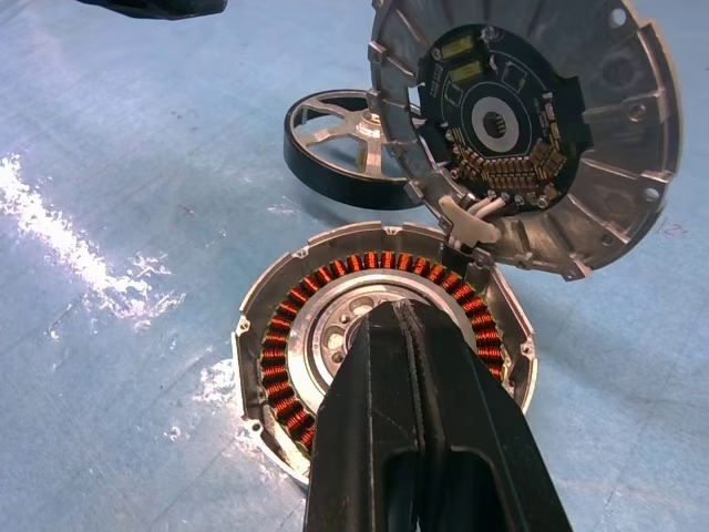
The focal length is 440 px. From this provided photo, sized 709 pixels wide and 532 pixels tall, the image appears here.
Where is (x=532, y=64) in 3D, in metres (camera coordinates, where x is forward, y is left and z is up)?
(0.105, -0.045, 0.049)

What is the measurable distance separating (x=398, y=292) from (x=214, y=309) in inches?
3.49

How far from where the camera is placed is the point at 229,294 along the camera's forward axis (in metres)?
0.202

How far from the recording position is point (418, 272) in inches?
6.51

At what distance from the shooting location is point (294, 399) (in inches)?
5.54

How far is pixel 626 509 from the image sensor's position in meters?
0.139

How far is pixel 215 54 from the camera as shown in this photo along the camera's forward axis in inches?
13.22

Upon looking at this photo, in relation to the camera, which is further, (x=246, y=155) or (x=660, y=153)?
(x=246, y=155)

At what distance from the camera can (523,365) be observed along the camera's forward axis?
138 mm

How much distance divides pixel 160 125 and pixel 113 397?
18.5cm

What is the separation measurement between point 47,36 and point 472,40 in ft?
1.387

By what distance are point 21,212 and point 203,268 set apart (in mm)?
126

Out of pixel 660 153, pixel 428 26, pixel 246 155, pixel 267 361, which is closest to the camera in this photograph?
pixel 660 153

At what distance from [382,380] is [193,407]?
12.7 cm

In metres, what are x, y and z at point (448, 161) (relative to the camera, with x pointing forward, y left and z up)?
(0.150, -0.034, 0.036)

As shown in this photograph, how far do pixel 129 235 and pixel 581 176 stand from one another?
212 millimetres

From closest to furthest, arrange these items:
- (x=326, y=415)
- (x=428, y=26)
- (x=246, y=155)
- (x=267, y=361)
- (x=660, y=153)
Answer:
1. (x=326, y=415)
2. (x=660, y=153)
3. (x=428, y=26)
4. (x=267, y=361)
5. (x=246, y=155)

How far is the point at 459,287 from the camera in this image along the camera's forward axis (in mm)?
160

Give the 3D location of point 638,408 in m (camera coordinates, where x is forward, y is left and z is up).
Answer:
(0.156, -0.105, -0.052)

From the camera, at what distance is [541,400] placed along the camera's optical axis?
16.2cm

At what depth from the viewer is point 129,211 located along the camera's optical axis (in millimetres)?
241

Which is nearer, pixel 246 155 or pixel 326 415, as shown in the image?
pixel 326 415
